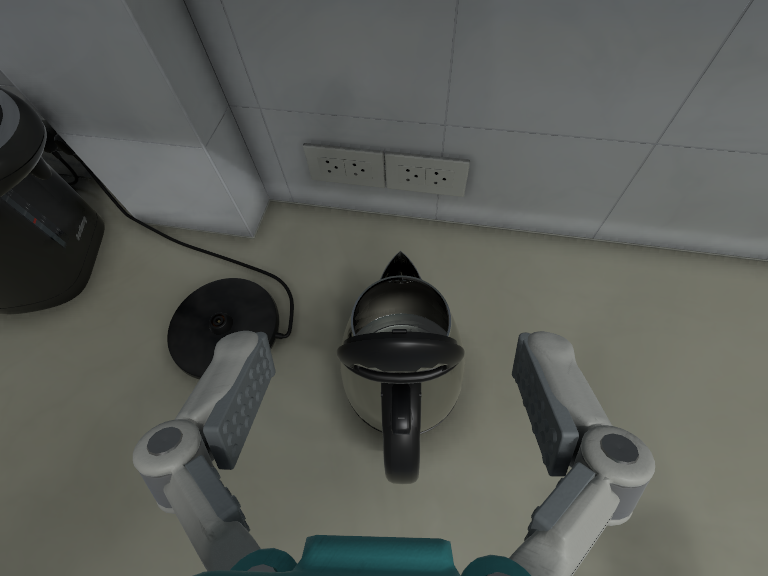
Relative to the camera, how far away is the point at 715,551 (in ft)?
1.457

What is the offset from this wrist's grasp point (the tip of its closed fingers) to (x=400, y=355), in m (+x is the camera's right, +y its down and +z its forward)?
(0.008, 0.025, 0.144)

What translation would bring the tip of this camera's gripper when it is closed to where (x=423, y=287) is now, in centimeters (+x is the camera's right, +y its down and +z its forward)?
(3.9, -1.9, 30.6)

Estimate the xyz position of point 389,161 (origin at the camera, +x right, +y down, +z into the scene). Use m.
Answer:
(0.008, -0.180, 0.580)

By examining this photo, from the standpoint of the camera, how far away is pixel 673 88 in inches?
16.75

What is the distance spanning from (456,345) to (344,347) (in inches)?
3.01

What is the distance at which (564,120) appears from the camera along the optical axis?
481 mm

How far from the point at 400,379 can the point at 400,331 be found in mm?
48

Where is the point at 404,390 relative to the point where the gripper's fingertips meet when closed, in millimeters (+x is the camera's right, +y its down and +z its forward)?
(15, 67, 219)

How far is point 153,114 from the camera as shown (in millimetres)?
484

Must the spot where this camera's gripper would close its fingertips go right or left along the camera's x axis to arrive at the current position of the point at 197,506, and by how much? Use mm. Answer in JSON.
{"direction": "left", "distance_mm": 36}

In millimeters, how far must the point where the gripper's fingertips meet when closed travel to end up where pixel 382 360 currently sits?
152

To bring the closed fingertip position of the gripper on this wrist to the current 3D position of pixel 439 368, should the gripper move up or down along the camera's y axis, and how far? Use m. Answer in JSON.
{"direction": "down", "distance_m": 0.040}

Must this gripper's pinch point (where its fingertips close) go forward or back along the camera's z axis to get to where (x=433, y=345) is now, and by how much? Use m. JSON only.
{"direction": "forward", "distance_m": 0.145}

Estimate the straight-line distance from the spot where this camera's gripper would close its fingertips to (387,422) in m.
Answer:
0.233

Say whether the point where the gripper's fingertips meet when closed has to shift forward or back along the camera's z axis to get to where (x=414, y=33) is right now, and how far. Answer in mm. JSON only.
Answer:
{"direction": "forward", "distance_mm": 309}

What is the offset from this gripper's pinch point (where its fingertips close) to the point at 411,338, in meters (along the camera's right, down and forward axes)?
(0.015, 0.014, 0.142)

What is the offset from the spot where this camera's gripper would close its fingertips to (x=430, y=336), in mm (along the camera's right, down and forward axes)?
(29, 14, 151)

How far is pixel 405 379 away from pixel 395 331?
4.9 cm

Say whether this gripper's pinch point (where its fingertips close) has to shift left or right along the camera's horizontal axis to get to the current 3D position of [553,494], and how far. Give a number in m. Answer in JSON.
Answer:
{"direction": "right", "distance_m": 0.028}
